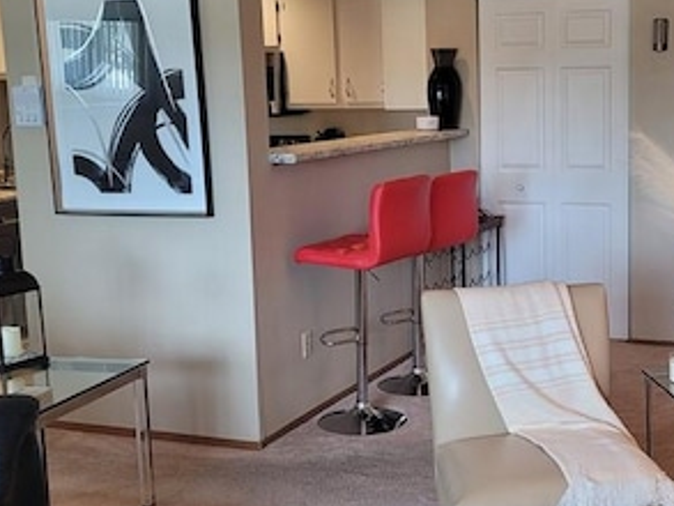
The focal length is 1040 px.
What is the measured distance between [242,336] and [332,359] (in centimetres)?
72

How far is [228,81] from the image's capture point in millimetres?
4126

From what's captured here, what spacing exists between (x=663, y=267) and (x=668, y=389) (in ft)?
8.36

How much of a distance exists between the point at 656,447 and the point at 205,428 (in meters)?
1.87

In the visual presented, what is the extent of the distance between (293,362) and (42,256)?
3.95 feet

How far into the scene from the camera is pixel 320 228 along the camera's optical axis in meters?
4.71

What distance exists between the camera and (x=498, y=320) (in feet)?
10.9

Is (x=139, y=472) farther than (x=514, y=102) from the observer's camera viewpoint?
No

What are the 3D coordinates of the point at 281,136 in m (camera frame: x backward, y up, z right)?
(-7.21, 0.80, -0.37)

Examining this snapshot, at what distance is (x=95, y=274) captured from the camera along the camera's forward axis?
4646 mm

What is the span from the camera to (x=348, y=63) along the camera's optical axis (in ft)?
21.9

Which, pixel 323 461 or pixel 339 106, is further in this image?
pixel 339 106

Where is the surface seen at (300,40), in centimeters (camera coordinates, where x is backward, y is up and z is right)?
(-685, 139, -23)

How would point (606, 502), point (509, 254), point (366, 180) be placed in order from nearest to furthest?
1. point (606, 502)
2. point (366, 180)
3. point (509, 254)

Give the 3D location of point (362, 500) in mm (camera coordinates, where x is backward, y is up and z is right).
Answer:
(-3722, -878, 95)

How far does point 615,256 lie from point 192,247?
8.31 ft

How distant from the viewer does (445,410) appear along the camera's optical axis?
323 centimetres

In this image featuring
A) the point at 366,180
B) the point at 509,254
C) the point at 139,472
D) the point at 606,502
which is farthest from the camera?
the point at 509,254

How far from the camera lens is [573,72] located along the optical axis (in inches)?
222

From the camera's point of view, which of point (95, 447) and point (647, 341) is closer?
point (95, 447)

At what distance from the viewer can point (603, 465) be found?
279 cm

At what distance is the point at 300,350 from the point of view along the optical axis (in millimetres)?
4612

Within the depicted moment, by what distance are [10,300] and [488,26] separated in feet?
10.3
